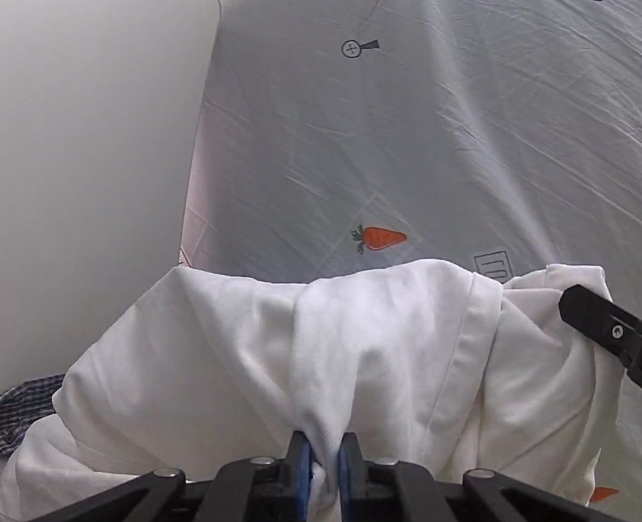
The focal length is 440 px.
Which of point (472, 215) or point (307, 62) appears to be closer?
point (472, 215)

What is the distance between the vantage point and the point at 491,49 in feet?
1.450

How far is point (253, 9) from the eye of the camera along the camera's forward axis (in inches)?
22.04

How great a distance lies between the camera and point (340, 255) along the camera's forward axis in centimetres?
55.7

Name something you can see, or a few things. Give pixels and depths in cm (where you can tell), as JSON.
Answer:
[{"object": "bed sheet", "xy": [474, 144], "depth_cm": 45.9}, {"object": "bunched white garment", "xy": [327, 345]}, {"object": "carrot-print bedsheet", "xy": [444, 115], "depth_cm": 47.2}]

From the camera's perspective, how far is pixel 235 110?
1.966 ft

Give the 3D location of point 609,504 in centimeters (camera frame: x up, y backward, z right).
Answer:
(-31.1, -43.4, 39.9)

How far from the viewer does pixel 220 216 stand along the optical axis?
64.3 centimetres

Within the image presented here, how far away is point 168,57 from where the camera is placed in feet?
1.708

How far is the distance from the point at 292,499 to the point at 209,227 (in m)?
0.600

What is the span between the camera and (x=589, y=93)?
39.9cm

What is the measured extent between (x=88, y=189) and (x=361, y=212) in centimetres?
33.6

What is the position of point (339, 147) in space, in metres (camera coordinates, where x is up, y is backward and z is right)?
(0.144, -0.543, 0.023)

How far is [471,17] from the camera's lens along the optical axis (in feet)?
1.469

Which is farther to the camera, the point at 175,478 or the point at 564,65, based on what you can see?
the point at 564,65

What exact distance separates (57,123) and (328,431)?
46.5cm

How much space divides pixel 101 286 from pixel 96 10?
353 mm

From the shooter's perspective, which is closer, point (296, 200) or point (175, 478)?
point (175, 478)
